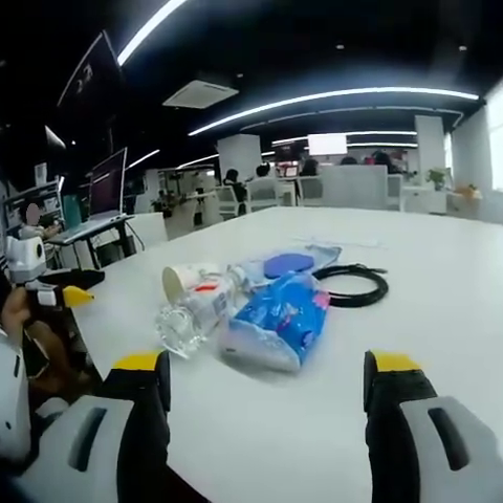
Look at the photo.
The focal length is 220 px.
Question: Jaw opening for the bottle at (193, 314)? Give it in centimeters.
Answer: roughly 5.5cm

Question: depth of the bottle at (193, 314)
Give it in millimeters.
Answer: roughly 249mm

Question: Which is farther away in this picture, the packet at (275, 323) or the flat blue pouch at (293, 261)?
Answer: the flat blue pouch

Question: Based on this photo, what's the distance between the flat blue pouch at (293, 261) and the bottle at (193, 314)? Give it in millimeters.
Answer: roughly 249mm

